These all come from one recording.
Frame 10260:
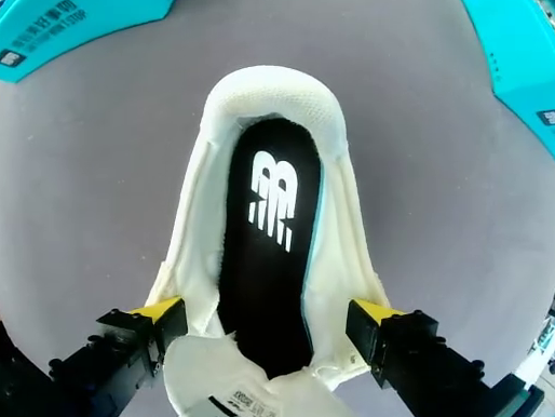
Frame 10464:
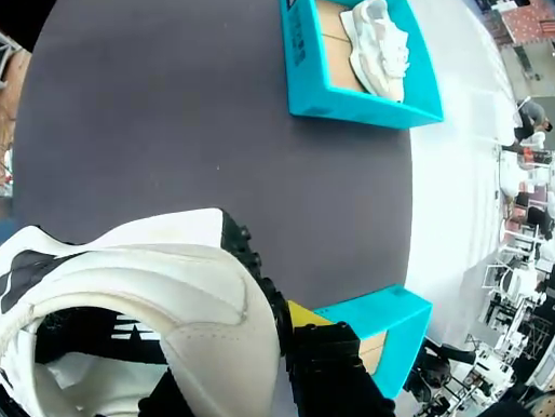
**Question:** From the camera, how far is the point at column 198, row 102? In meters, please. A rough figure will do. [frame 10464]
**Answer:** 0.35m.

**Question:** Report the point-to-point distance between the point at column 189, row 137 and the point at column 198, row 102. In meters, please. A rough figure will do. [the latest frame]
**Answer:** 0.07m.

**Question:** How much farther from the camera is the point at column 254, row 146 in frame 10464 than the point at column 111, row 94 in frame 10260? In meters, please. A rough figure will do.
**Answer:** 0.23m.

